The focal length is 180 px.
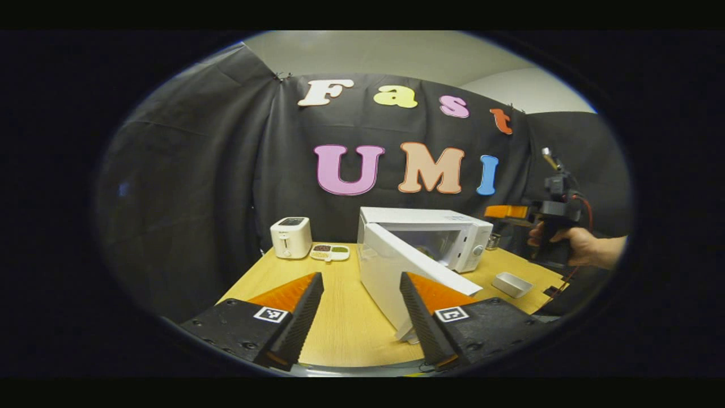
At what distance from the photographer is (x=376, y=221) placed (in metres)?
0.480

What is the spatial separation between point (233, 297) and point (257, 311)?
44.6cm

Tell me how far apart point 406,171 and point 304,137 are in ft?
1.651

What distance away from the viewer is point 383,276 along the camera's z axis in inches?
14.16

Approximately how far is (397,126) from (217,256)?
1.045 metres

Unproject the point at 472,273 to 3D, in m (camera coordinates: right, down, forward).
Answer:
(0.407, 0.278, 0.535)

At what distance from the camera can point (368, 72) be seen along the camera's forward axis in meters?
0.725

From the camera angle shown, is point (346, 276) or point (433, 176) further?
point (433, 176)

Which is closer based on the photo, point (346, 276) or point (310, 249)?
point (346, 276)

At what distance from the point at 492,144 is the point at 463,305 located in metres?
1.117

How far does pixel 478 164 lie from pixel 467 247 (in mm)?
598

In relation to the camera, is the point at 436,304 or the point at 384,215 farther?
the point at 384,215

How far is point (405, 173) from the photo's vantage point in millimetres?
795

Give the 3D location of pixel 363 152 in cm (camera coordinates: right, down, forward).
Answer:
(0.7, -27.6, 76.7)

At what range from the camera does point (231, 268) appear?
0.650 meters

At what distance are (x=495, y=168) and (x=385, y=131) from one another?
0.689 meters

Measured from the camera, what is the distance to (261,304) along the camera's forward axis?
7.6 cm

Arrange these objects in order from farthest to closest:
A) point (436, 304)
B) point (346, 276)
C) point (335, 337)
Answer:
point (346, 276) > point (335, 337) > point (436, 304)

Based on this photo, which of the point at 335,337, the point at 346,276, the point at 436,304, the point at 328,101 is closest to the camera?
the point at 436,304

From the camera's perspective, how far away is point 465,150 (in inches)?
31.27

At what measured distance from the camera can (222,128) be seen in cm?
49.4

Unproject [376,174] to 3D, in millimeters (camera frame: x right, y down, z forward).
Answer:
(63, -166, 793)

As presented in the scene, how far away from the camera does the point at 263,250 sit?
2.814 feet
